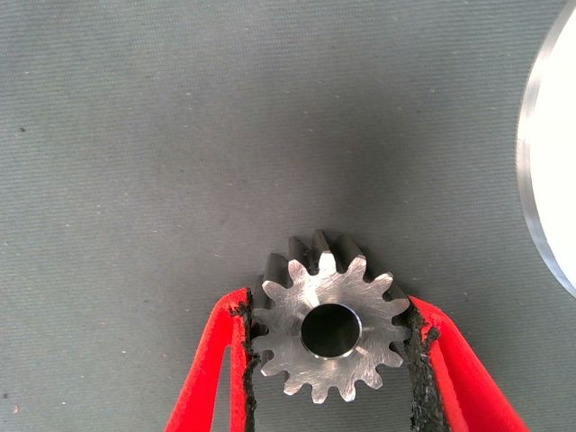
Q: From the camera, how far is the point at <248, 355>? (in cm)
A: I'd estimate 8.1 cm.
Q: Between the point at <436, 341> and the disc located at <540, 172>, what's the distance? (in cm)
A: About 5.9 cm, straight-line.
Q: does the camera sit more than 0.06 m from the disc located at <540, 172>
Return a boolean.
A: True
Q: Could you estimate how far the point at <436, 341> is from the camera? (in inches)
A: It's roughly 3.1 in from the lens.
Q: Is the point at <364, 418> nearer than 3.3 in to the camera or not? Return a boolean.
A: False
